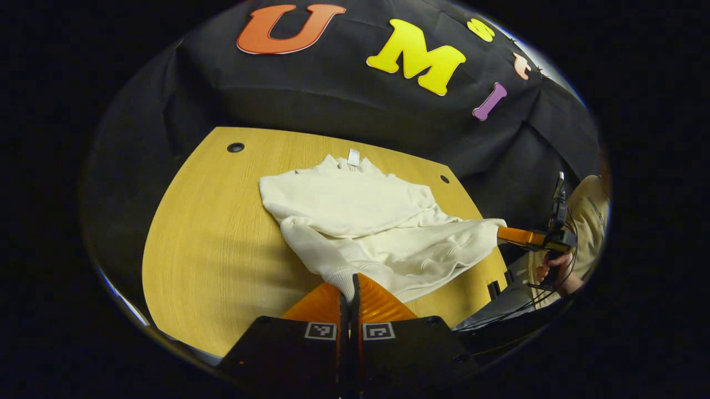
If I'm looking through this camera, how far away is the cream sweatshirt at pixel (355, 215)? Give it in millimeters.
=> 396 mm
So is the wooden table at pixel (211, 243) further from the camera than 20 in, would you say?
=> no
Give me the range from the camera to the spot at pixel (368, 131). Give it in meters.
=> 0.632 m
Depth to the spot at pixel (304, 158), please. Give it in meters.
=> 0.500 m
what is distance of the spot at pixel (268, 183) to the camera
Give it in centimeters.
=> 37.2 cm
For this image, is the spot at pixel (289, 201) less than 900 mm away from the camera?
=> yes
